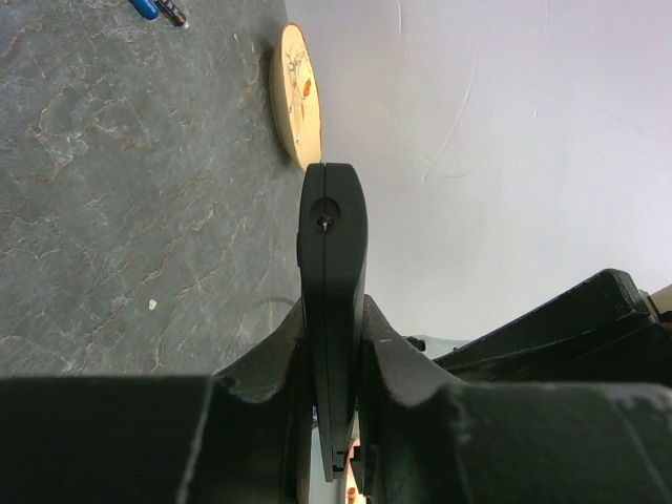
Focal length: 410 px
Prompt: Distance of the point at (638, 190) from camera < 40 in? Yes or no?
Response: Yes

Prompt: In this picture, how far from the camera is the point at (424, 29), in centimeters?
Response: 61.7 cm

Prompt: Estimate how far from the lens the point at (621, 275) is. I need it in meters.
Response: 0.160 m

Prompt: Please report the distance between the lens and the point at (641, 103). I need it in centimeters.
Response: 61.9 cm

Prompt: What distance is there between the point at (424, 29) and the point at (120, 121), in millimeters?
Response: 531 mm

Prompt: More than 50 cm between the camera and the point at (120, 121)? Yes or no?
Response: No

